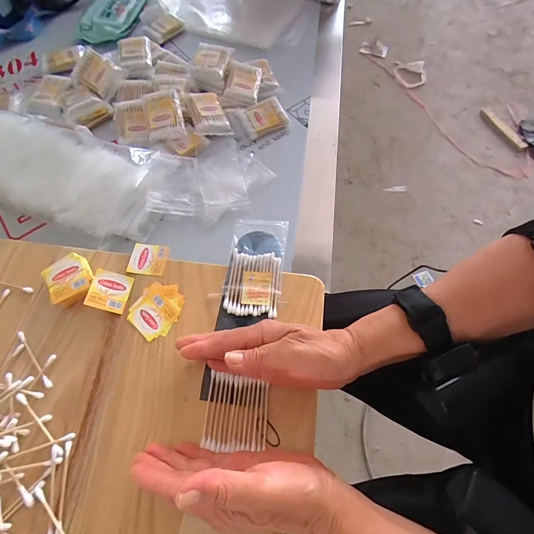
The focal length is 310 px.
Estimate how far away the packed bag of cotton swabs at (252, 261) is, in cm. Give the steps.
Opposite edges: (259, 220), (247, 317)
Actual size: about 11.3 cm
Apparent size = sqrt((259 - 247)^2 + (317 - 220)^2) = 98 px
Distance from the camera = focal length * actual size / apparent size = 310 * 11.3 / 98 = 35.7 cm
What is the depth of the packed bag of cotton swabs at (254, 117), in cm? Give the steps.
Opposite edges: (232, 128), (285, 111)
Actual size: about 9.4 cm
Apparent size = sqrt((285 - 232)^2 + (128 - 111)^2) = 56 px
Distance from the camera = focal length * actual size / apparent size = 310 * 9.4 / 56 = 52.0 cm
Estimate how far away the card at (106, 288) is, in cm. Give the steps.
Opposite edges: (115, 272), (102, 310)
Actual size: about 4.4 cm
Apparent size = sqrt((115 - 102)^2 + (310 - 272)^2) = 40 px
Distance from the camera = focal length * actual size / apparent size = 310 * 4.4 / 40 = 34.1 cm
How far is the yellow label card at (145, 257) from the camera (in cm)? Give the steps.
Opposite edges: (130, 257), (166, 262)
Actual size: about 4.3 cm
Apparent size = sqrt((166 - 130)^2 + (262 - 257)^2) = 36 px
Distance from the camera = focal length * actual size / apparent size = 310 * 4.3 / 36 = 37.0 cm
